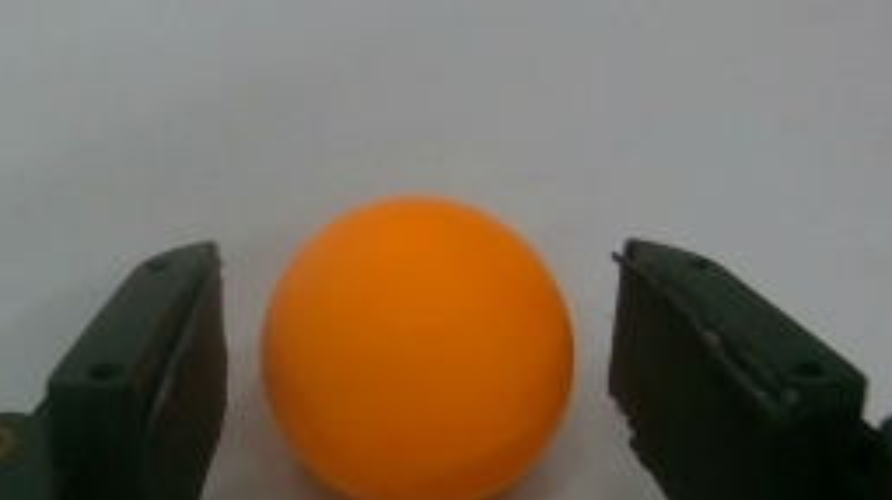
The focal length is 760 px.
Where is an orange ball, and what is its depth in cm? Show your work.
Location: (414, 323)
Edge pixels: (264, 354), (571, 354)
Span in the image = 571 - 264 = 307 px
True span ≈ 3.7 cm
Distance from the camera = focal length * true span / span in the image = 760 * 3.7 / 307 = 9.2 cm
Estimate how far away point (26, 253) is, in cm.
12.5
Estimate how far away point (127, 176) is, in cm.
13.5
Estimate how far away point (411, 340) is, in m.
0.08
